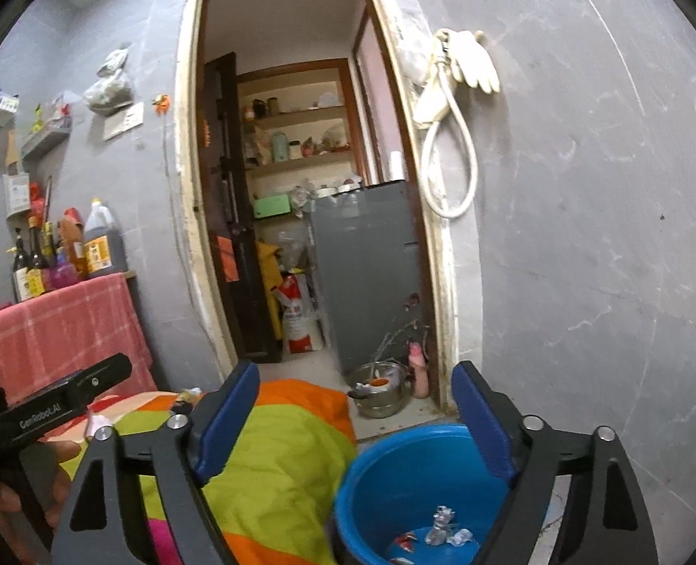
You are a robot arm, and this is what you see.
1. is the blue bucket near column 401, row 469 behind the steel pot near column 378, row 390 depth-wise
No
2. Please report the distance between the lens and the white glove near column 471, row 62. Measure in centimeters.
Around 47.2 cm
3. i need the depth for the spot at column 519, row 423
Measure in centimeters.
Around 6.8 cm
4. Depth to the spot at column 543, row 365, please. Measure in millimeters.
Around 576 mm
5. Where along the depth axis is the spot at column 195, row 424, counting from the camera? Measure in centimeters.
Around 7.1 cm
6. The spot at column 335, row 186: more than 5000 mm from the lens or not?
No
